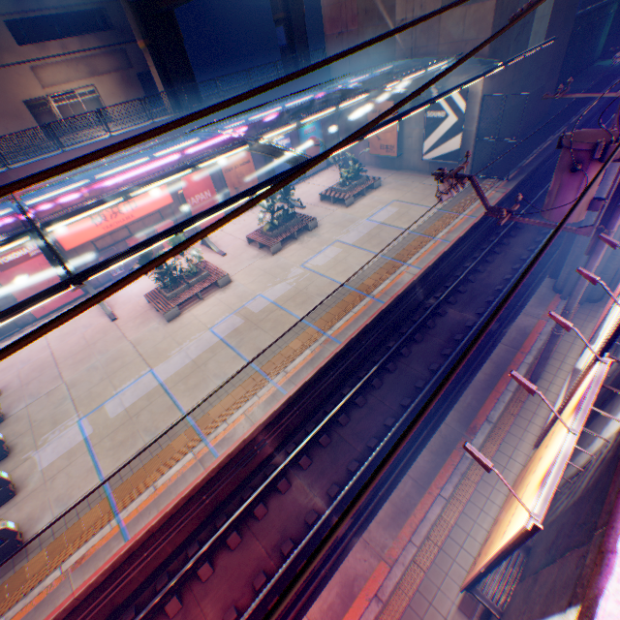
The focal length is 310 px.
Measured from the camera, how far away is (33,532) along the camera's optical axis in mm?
9258

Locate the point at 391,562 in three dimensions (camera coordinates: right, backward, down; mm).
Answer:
(1944, -7363, 5994)

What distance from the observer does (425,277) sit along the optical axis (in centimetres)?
1567

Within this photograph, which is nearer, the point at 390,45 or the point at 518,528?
the point at 518,528

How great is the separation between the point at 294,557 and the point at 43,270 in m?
18.6

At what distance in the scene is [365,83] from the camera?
23.2 metres

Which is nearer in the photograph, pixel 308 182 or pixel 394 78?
pixel 394 78

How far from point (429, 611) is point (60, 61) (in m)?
44.5

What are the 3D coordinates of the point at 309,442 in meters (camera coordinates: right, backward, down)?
(-0.02, -10.96, 4.68)

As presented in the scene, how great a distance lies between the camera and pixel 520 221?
755 cm

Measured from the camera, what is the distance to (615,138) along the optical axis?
18.4 feet

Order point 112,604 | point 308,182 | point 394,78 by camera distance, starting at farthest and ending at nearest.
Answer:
point 308,182 → point 394,78 → point 112,604

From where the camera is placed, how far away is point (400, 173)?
24531mm

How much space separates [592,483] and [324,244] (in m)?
15.8

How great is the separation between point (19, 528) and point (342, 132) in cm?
3066

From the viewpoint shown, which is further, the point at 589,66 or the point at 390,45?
the point at 589,66

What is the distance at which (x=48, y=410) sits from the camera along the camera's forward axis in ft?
41.7

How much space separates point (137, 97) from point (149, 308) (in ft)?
97.6

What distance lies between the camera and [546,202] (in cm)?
674

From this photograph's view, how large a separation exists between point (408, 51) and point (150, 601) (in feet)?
96.2

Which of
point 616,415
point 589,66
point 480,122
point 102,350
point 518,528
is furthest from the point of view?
point 589,66

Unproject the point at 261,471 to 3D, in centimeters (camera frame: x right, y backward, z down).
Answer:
(-171, -1085, 565)

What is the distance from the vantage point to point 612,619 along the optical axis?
6.88 ft
